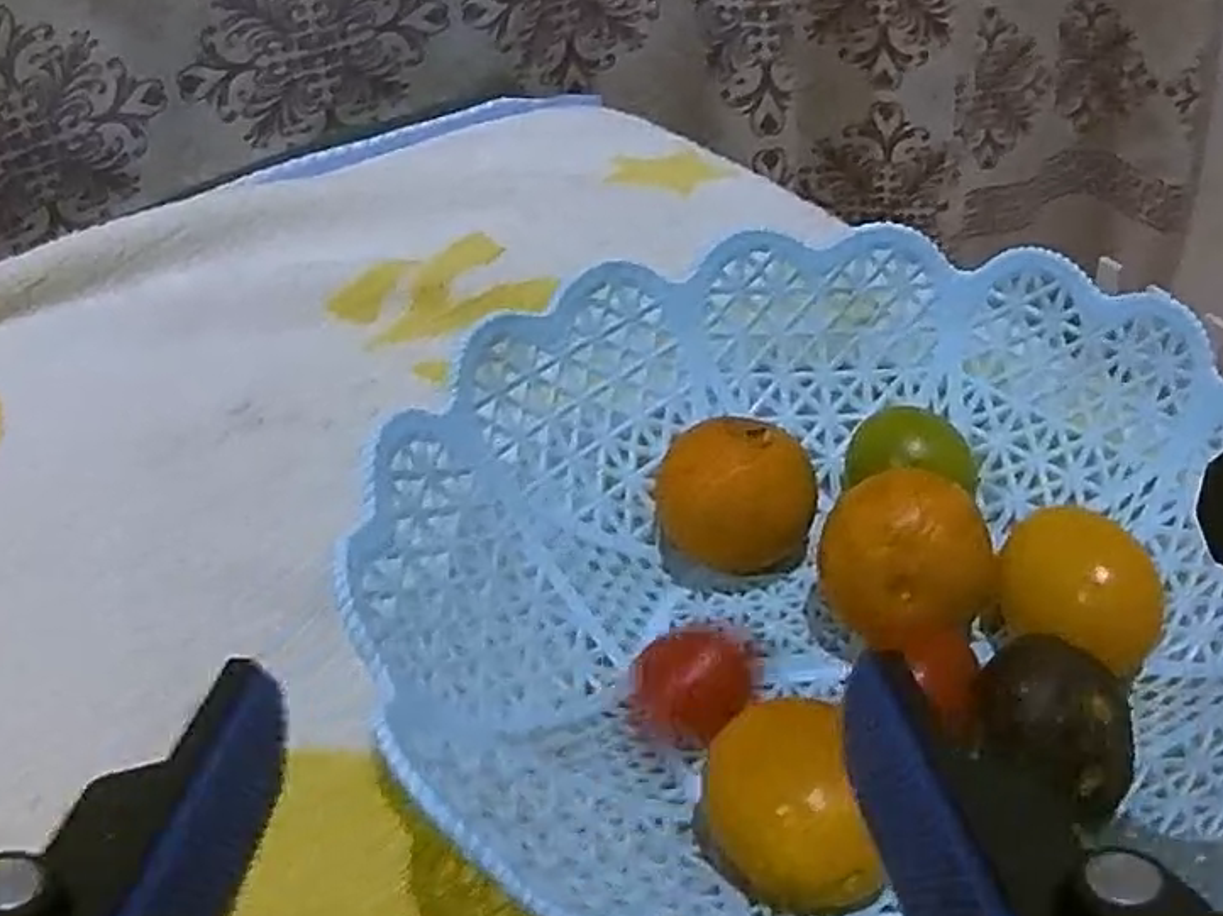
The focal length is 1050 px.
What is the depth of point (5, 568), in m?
0.278
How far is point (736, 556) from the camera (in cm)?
23.7
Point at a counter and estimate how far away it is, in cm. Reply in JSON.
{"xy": [31, 505], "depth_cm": 29.9}
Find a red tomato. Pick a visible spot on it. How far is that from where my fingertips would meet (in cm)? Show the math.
Where the fingertips would meet: pixel (562, 675), depth ≈ 13.1 cm
Red tomato: pixel (688, 684), depth ≈ 20.0 cm
Forward = object depth - fingertip depth = 20.0 - 13.1 = 6.9 cm
Right of the fingertips ≈ 2.5 cm
Down from the fingertips ≈ 2.1 cm
Total distance = sqrt(forward^2 + right^2 + down^2) = sqrt(6.9^2 + 2.5^2 + 2.1^2) = 7.6 cm
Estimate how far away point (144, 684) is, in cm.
24.1
